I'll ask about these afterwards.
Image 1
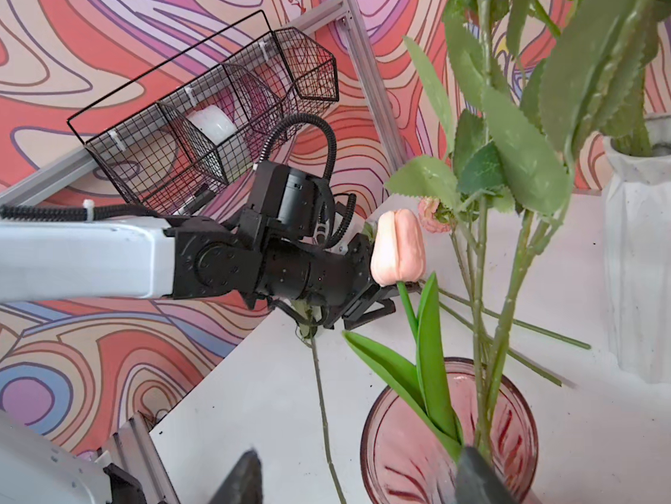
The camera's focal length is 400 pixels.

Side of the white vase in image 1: right.
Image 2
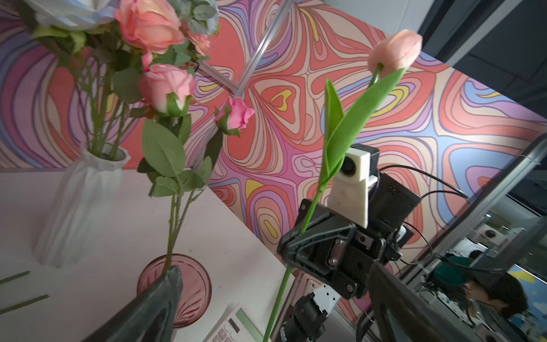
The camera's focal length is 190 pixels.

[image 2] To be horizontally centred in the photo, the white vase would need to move right.
